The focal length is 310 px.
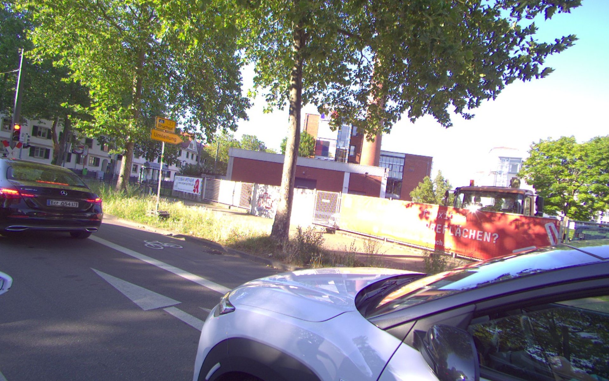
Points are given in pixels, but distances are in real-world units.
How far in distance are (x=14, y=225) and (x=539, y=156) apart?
104 feet

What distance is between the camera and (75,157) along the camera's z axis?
52.9 meters

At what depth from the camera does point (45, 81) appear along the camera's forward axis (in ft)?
88.3

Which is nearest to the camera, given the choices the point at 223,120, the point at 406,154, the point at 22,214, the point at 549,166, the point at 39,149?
the point at 22,214

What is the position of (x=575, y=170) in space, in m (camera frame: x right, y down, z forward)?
(23.07, -2.35, 26.82)

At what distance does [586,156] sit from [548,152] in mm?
2516

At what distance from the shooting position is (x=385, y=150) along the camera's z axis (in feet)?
205

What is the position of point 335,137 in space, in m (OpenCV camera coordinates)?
(5.12, -10.18, 54.28)

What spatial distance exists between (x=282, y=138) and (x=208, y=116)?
117ft

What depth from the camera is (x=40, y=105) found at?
26.9 m

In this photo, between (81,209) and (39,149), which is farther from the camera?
(39,149)

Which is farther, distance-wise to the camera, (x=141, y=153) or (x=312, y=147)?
(x=141, y=153)

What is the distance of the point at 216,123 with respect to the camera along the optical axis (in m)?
19.5

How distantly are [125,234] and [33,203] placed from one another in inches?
113

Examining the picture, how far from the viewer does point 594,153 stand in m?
23.4

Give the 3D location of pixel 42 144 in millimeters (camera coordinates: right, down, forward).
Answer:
(-40319, -8000, 47963)

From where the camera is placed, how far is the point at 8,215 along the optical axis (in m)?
5.02

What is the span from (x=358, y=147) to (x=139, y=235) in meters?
57.6

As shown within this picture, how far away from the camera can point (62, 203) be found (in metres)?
5.62

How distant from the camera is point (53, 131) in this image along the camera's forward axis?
133 ft

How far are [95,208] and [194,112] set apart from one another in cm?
1625

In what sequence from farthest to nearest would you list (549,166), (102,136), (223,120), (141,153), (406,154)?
(406,154), (141,153), (549,166), (223,120), (102,136)
